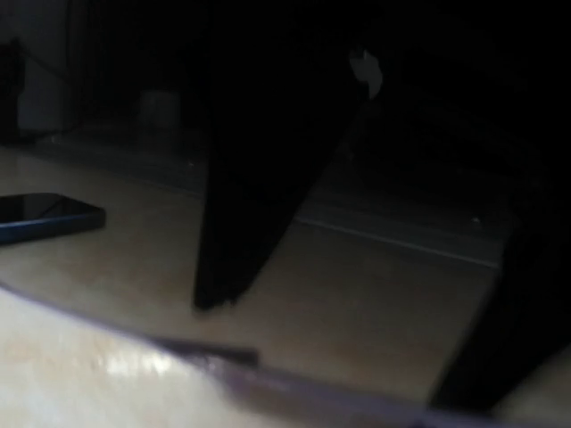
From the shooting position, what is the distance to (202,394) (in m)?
0.108

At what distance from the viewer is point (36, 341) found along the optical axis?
0.408 feet

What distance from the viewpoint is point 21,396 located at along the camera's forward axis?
0.132 metres

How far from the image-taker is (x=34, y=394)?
0.424 feet

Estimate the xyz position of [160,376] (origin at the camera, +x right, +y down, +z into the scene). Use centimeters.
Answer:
(-3.1, 4.2, 11.1)

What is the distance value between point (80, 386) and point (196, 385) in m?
0.040

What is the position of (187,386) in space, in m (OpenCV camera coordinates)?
(-0.023, 0.043, 0.109)

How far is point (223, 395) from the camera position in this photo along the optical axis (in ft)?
0.348

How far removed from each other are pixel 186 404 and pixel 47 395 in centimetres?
5.2

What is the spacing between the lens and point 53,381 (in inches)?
4.92

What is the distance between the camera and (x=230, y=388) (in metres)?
0.106

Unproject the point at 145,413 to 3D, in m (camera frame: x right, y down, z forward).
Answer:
(-0.037, 0.054, 0.115)

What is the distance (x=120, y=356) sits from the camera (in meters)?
0.114

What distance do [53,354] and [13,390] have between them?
0.030m

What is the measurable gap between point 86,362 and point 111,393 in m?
0.011

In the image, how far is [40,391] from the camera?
0.128 metres
